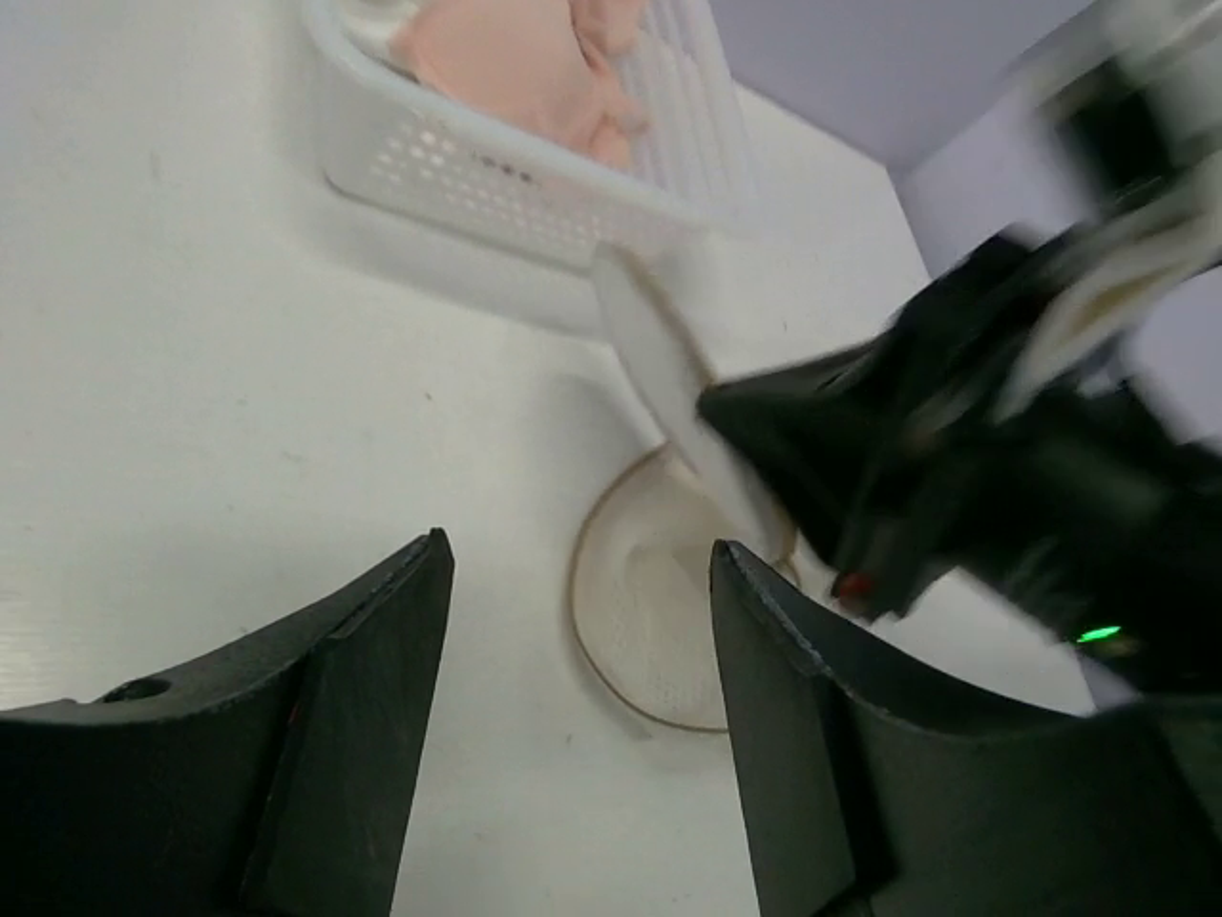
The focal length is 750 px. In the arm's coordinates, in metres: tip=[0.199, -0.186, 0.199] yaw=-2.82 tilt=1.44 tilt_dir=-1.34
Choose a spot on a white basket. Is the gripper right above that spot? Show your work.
White basket: pixel (401, 148)
Going straight down, the gripper lands at: (294, 711)
Gap right in the picture ≈ -0.024 m (measured parallel to the ground, though from here the point appears right of the landing spot)
Gap up in the picture ≈ 0.241 m
Picture right, in the arm's axes = (cos(yaw), sin(yaw)) = (cos(-2.82), sin(-2.82)) = (-0.949, -0.316)
Picture up, in the arm's axes = (-sin(yaw), cos(yaw)) = (0.316, -0.949)
Move = gap right × picture right + gap up × picture up = -0.024 × (-0.949, -0.316) + 0.241 × (0.316, -0.949) = (0.099, -0.221) m
Goal = tip + move = (0.199, -0.186) + (0.099, -0.221) = (0.298, -0.407) m
Length of the move = √(0.099² + (-0.221)²) = 0.242 m
Lined up (within 0.02 m)? 0.242 ≥ 0.02, so no
